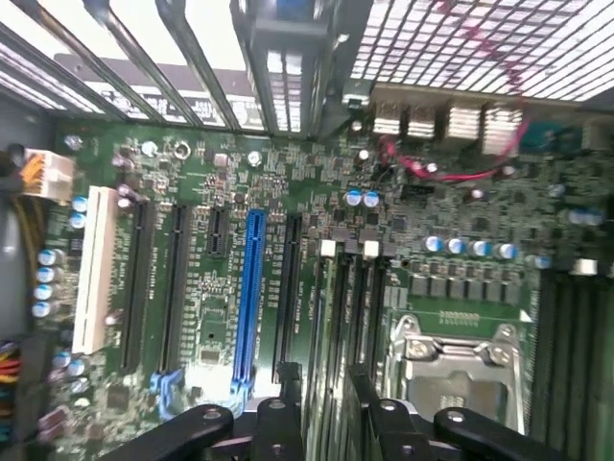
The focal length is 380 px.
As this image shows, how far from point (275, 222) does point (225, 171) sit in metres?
0.039

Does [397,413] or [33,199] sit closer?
[397,413]

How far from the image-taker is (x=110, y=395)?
20.4cm

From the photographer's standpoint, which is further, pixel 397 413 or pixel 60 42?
pixel 60 42

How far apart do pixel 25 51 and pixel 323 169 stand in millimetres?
137

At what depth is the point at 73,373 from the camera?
0.196 meters

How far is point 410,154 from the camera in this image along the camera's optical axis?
8.23 inches

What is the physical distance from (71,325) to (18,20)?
0.150m

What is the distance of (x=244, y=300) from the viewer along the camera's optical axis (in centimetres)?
19.9

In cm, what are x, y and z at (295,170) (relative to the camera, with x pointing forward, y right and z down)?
(21.0, -0.6, -3.6)

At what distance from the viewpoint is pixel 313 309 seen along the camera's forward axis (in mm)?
207

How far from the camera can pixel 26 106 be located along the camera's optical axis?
18.9 centimetres

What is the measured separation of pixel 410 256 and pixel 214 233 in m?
0.108

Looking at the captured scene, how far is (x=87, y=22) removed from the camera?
0.365 ft

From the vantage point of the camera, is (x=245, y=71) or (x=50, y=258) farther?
(x=50, y=258)

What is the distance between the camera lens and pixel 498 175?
207 mm

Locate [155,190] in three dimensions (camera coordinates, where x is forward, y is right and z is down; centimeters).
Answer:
(20.7, -8.3, -2.4)
